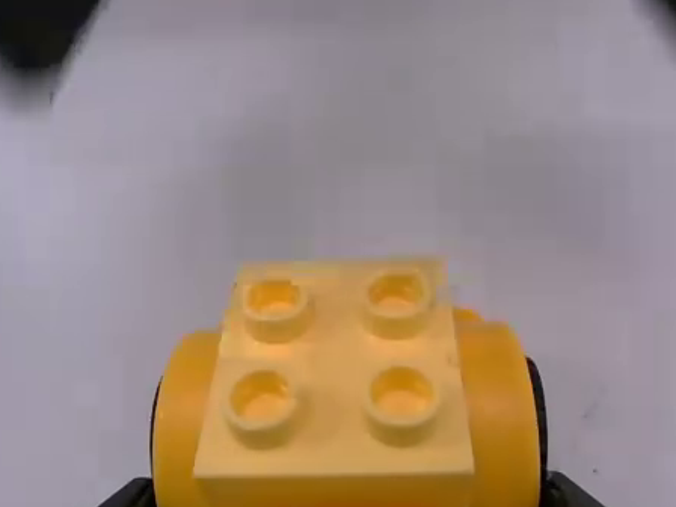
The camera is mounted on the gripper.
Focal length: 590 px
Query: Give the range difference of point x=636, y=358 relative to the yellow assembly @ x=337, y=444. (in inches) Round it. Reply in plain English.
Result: About 2 inches.
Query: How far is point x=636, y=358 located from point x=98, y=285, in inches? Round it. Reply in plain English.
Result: It's about 5 inches.
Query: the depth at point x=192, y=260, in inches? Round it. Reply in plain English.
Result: Maybe 6 inches.
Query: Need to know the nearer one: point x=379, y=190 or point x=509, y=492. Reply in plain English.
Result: That would be point x=509, y=492.
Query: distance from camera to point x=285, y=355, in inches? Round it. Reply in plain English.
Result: Approximately 3 inches.
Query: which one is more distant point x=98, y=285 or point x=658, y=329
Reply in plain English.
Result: Farther: point x=98, y=285
